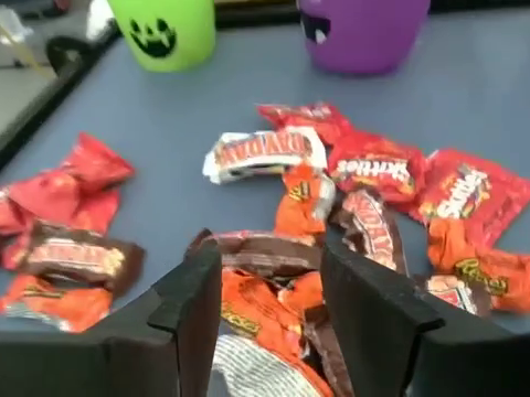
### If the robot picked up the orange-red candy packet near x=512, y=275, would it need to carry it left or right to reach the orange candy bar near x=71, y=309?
left

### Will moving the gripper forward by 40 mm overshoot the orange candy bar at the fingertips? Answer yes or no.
no

